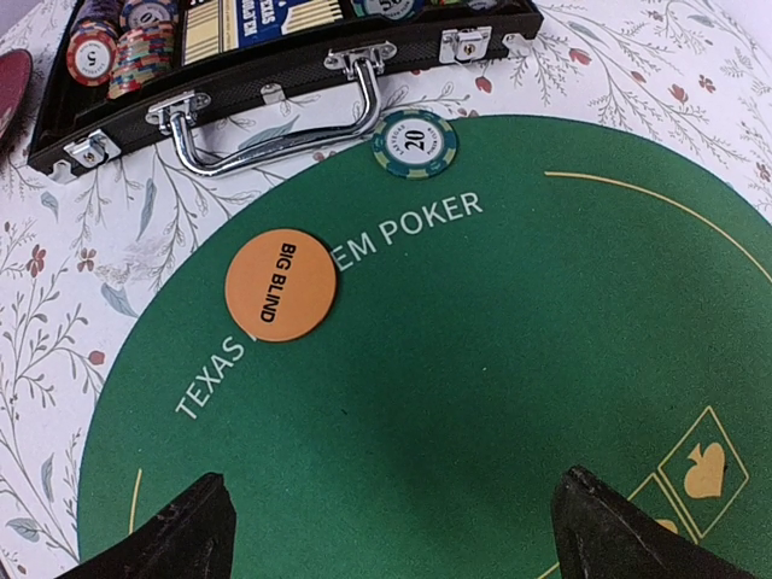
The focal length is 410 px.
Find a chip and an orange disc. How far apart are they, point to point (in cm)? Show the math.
Chip: pixel (414, 141), depth ≈ 18.4 cm
Orange disc: pixel (280, 282), depth ≈ 16.9 cm
Offset in the image plane ≈ 8.8 cm
Depth offset = 18.4 - 16.9 = 1.5 cm
Distance = √(offset in the image plane² + depth offset²) = √(8.8² + 1.5²) = 8.9 cm
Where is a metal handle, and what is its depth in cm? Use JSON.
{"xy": [298, 141], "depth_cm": 18.3}
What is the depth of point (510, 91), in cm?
19.9
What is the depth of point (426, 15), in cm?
16.9
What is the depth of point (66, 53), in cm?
18.2
